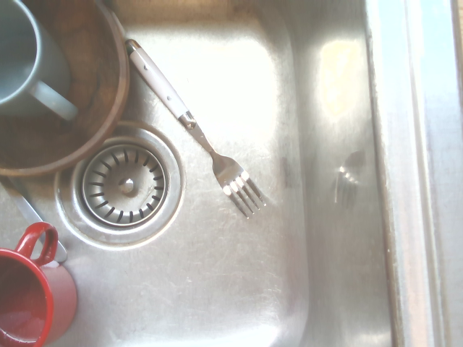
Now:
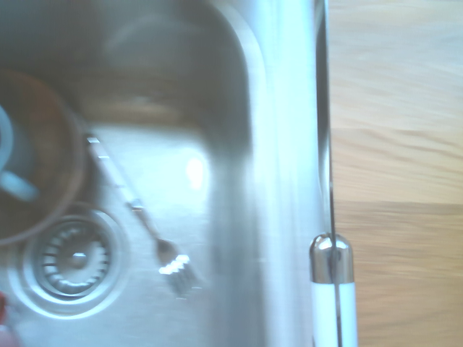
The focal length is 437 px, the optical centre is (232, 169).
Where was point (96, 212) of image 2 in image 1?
[144, 132]
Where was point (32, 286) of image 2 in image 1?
[83, 217]
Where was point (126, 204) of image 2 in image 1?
[177, 120]
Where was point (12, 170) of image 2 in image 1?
[46, 83]
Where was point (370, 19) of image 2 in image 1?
out of view
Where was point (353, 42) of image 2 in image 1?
out of view
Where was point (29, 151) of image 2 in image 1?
[62, 63]
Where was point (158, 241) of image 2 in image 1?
[215, 158]
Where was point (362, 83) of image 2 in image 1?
out of view
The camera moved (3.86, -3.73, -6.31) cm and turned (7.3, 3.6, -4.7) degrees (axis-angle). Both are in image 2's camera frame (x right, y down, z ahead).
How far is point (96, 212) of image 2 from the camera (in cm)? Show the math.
Match in image 1: (144, 132)
Lens distortion: small
With the camera's turn undone = (144, 132) rotated by (-7.3, -3.6, 4.7) degrees = (116, 179)
Parallax in y = 179 - 212 = -33 px
Pixels from centre = 179 - 169 = 10 px
Depth = (focal length * move down - pixels from centre * move ahead) / parallax = (437 * (-3.73) - 10 * (-6.31)) / (-33) = (-1630.01 - (-63.1)) / (-33) = -1566.91 / (-33) = 47.5 cm
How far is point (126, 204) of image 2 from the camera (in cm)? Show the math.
Match in image 1: (177, 120)
Lens distortion: small
With the camera's turn undone = (177, 120) rotated by (-7.3, -3.6, 4.7) degrees = (151, 170)
Parallax in y = 170 - 204 = -34 px
Pixels from centre = 170 - 169 = 1 px
Depth = (focal length * move down - pixels from centre * move ahead) / parallax = (437 * (-3.73) - 1 * (-6.31)) / (-34) = (-1630.01 - (-6.31)) / (-34) = -1623.7 / (-34) = 47.8 cm
